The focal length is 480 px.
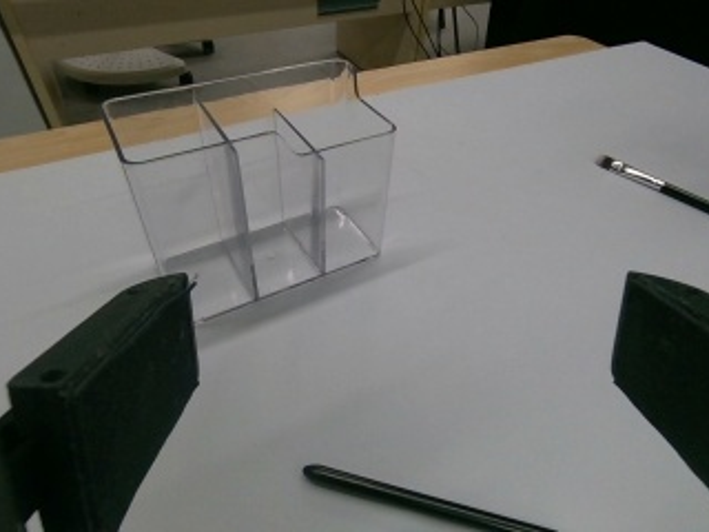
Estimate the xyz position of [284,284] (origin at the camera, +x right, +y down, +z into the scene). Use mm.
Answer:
(-39, 11, 269)

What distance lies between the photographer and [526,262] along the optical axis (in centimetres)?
30.0

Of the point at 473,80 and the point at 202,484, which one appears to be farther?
the point at 473,80

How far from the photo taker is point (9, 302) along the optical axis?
25.9 centimetres

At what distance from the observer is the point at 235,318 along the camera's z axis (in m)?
0.26

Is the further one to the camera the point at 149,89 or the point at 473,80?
the point at 149,89

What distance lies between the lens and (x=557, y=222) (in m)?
0.33

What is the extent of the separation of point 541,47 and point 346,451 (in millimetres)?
619

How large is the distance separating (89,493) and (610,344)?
0.850 feet

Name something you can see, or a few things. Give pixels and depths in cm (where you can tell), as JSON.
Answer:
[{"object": "silver ferrule", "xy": [639, 176], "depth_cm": 37.6}, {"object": "clear three-compartment organizer", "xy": [251, 189]}]

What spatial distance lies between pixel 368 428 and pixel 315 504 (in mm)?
40

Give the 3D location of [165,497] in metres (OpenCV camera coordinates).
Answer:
(-0.075, 0.092, 0.190)

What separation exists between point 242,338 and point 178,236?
0.07m

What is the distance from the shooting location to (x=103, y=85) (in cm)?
176.3

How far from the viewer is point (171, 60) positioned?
1729 millimetres

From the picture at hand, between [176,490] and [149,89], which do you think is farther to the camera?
[149,89]

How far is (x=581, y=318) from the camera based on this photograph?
0.27m

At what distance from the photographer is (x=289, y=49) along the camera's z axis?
210.9 cm
